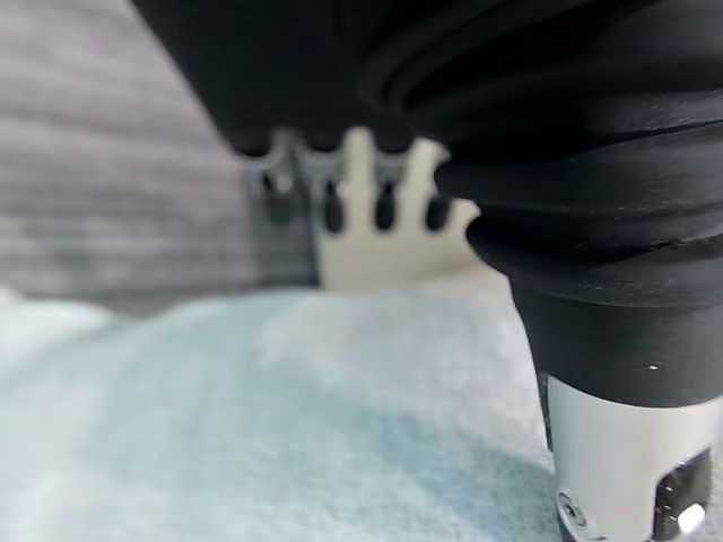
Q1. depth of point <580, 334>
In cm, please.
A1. roughly 7.6 centimetres

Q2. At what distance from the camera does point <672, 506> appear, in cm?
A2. roughly 8.5 centimetres

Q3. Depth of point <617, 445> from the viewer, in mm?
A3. roughly 82 millimetres

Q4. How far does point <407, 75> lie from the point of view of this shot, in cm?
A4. roughly 6.6 centimetres

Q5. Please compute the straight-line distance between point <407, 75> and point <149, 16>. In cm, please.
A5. roughly 5.3 centimetres

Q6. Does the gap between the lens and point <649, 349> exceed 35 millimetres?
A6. yes

